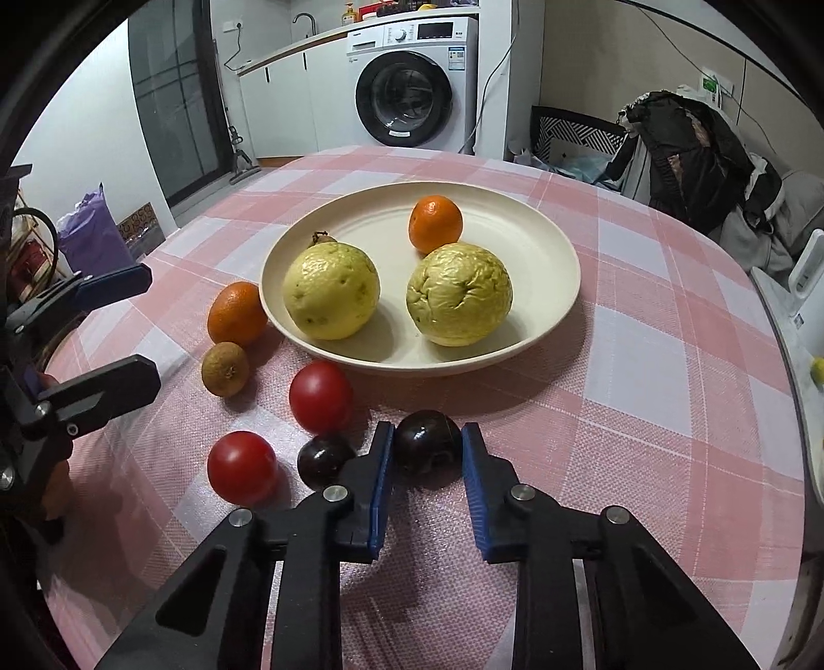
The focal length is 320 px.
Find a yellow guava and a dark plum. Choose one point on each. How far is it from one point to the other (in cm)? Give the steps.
Yellow guava: pixel (330, 291), depth: about 13.0 cm
Dark plum: pixel (427, 441), depth: about 11.1 cm
Gap in the image plane: about 7.2 cm
Depth gap = 13.0 - 11.1 = 1.9 cm
Distance = sqrt(gap in the image plane^2 + depth gap^2) = sqrt(7.2^2 + 1.9^2) = 7.4 cm
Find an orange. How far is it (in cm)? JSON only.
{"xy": [237, 314], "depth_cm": 14.6}
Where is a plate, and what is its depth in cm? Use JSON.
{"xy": [546, 247], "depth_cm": 19.5}
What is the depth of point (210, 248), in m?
0.259
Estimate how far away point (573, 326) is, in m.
0.172
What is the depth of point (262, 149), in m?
1.814
